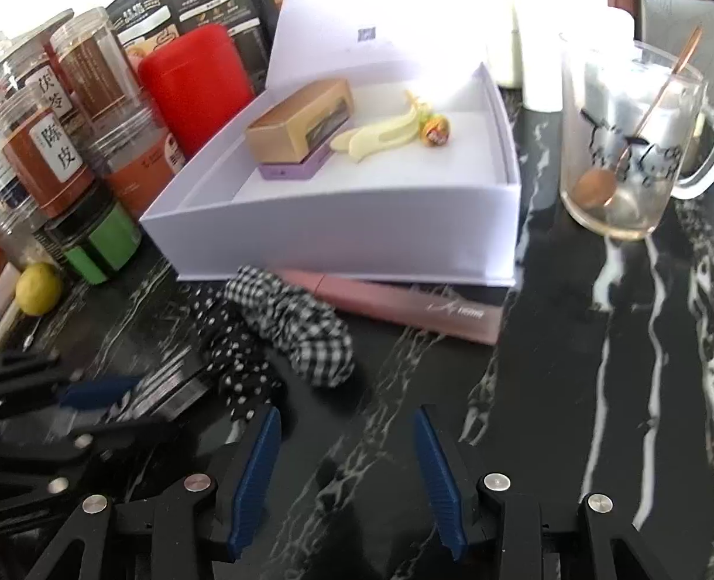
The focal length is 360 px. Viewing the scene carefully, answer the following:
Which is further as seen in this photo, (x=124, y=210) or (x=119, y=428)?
(x=124, y=210)

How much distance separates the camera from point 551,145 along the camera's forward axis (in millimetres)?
252

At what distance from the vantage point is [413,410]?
14.3 cm

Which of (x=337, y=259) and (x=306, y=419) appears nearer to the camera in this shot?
(x=306, y=419)

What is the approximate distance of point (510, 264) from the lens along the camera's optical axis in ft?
0.538

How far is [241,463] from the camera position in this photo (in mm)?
80

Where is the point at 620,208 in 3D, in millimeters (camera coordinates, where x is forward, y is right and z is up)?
(157, 145, 48)

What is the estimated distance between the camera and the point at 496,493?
0.069 metres

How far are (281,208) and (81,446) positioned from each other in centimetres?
14.6

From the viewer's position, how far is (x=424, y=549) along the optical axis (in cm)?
10.4

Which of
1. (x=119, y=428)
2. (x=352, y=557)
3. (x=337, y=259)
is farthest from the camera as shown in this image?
(x=337, y=259)

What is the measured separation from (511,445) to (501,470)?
11mm

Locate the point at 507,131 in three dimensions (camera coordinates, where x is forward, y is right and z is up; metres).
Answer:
(0.165, 0.079, 0.084)

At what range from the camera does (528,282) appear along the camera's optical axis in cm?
17.0

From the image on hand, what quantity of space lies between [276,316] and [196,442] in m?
0.076

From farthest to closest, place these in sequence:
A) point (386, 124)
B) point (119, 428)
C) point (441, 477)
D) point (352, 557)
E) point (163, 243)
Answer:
point (386, 124) > point (163, 243) > point (119, 428) > point (352, 557) > point (441, 477)

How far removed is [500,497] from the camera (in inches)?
2.63

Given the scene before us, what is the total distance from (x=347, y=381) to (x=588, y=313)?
0.122 m

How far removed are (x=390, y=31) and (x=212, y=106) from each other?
18.7cm

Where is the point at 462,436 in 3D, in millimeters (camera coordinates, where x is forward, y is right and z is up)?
(130, 42, -57)

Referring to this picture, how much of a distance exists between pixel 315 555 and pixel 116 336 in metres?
0.207

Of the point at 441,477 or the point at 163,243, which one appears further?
the point at 163,243

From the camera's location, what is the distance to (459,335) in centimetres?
15.3
